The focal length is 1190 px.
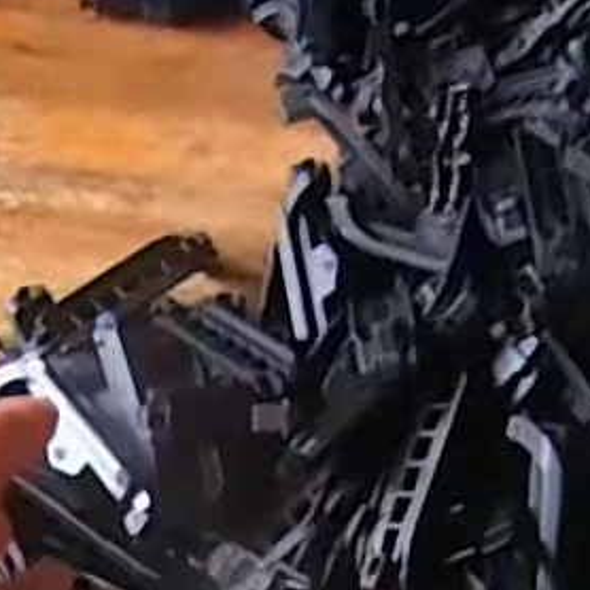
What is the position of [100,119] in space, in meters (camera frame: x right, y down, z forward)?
(-0.075, -0.067, 0.470)

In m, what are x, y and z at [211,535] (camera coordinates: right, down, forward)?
(-0.024, 0.069, 0.336)

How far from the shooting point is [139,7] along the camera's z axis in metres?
0.504

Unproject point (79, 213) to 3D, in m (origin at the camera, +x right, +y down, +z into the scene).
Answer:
(-0.078, -0.029, 0.437)

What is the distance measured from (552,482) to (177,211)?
0.598 feet

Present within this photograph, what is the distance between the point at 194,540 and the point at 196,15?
0.823 ft

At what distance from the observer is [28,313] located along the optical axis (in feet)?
1.262

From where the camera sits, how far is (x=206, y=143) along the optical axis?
18.29 inches

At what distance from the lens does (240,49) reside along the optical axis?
0.497 metres

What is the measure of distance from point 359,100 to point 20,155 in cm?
12.8

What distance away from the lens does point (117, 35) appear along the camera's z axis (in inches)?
19.67

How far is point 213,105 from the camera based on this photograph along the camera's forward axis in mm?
477

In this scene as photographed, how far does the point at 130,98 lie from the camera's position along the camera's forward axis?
478 millimetres

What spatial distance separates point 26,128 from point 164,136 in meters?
0.053

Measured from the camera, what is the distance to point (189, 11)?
0.507 meters

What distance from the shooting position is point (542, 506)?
12.58 inches

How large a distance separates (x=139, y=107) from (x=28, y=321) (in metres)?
0.124
